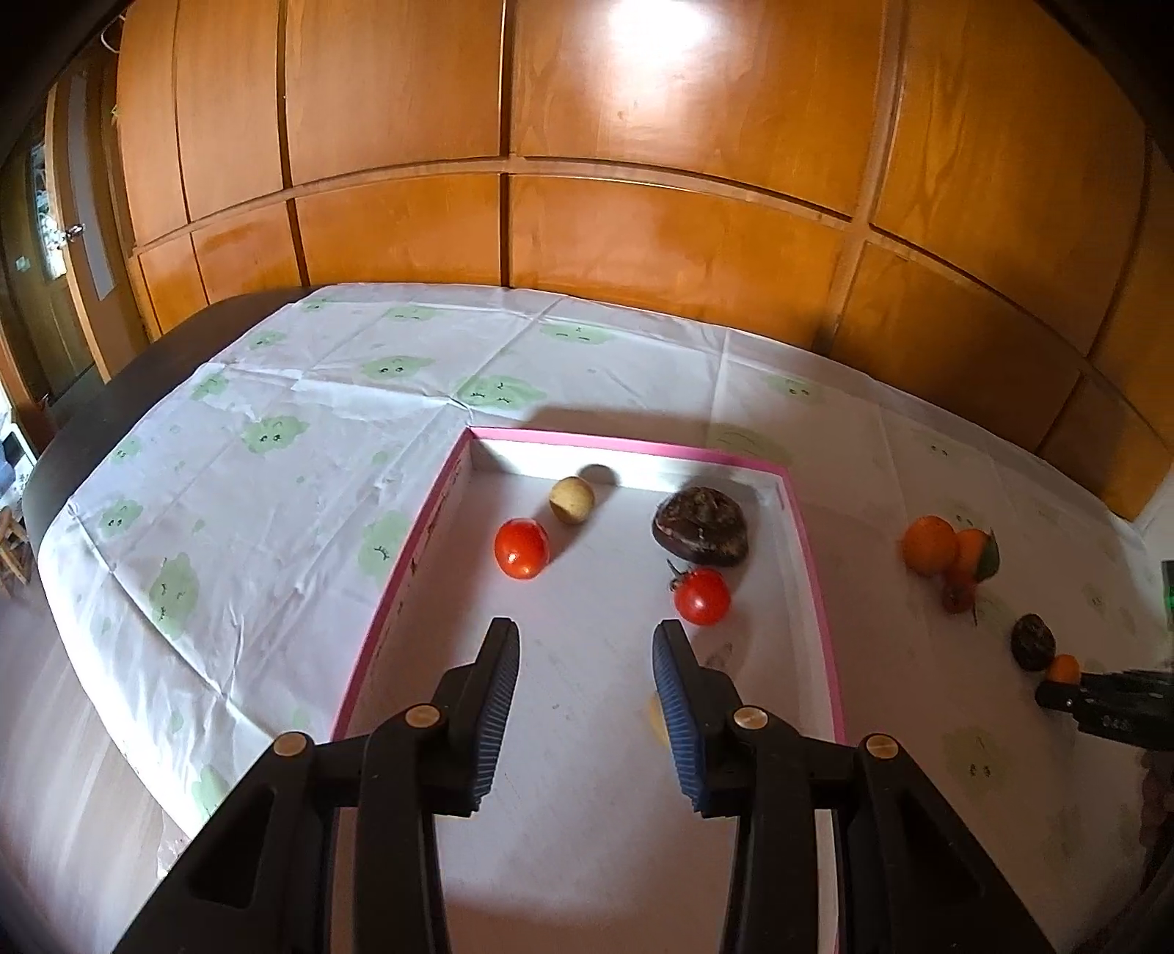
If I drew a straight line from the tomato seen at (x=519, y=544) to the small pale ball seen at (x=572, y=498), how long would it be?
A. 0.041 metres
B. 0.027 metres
A
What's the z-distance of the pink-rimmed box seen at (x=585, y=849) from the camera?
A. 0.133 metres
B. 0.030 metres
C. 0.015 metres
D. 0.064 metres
A
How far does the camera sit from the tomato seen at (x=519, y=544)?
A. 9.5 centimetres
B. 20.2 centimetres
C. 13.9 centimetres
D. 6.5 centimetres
B
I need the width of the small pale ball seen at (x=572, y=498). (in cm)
2.3 centimetres
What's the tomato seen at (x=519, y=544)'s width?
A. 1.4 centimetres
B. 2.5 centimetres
B
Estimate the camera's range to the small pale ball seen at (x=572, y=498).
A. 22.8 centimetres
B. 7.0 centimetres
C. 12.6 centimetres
A
